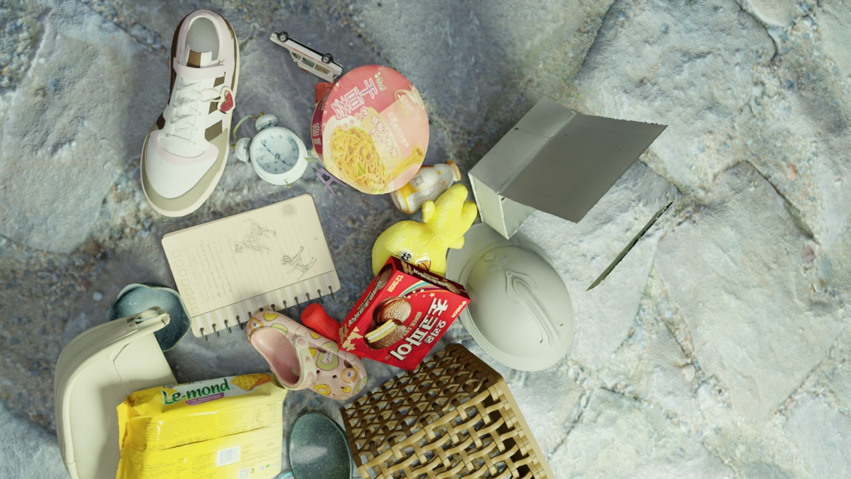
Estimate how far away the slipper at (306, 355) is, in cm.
88.6
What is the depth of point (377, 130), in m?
0.843
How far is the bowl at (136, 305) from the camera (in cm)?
85.8
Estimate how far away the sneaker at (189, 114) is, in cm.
83.3
